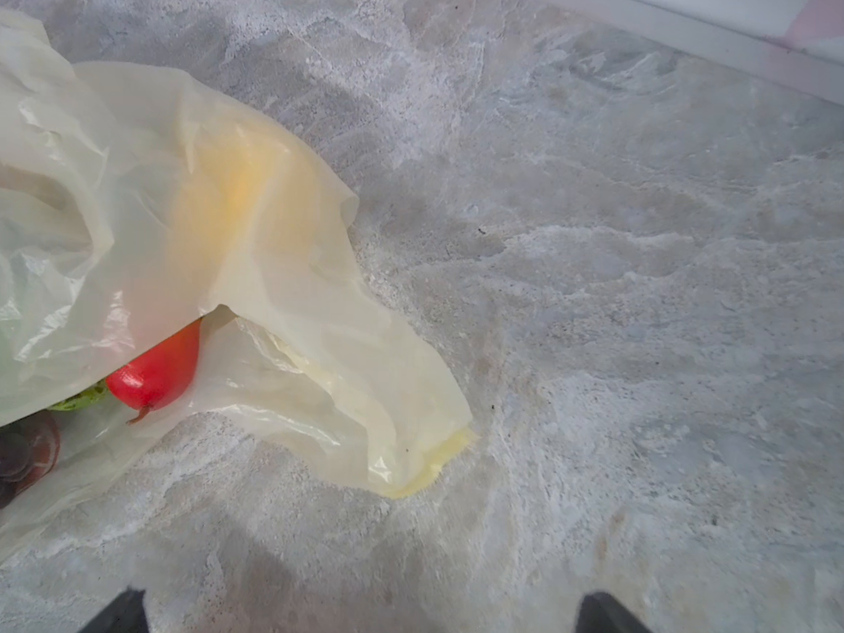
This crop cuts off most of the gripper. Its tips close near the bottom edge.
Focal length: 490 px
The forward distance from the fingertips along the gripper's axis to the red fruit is 137mm.
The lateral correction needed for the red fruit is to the left.
